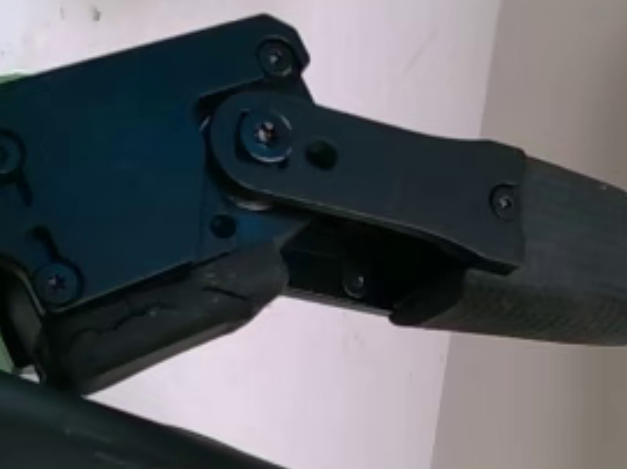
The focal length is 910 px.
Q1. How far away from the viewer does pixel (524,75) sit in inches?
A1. Pixel (524,75) sits about 53.2 inches away.

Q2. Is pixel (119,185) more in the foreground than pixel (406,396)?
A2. Yes.

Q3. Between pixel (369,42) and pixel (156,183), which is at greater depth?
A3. Pixel (369,42) is the more distant one.

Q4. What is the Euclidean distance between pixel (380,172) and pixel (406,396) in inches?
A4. Looks like 22.9 inches.

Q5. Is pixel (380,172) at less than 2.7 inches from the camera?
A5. No.

